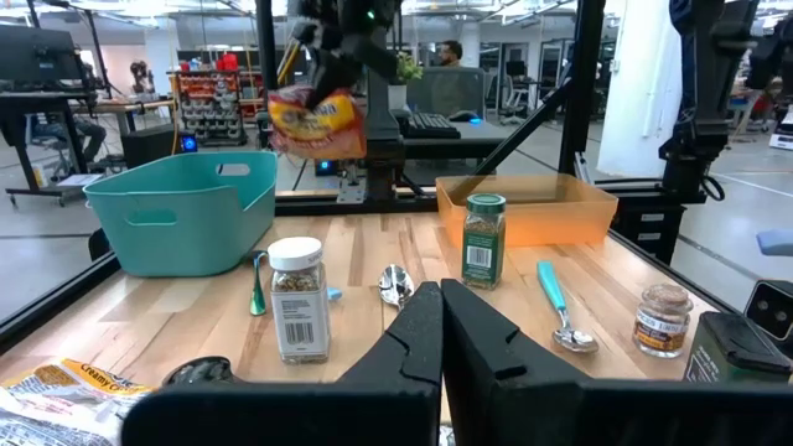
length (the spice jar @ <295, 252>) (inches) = 4.4
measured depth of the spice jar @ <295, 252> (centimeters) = 33.0
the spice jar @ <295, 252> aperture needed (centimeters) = 4.5
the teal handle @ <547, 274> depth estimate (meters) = 0.483
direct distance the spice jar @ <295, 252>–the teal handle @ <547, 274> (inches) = 12.1
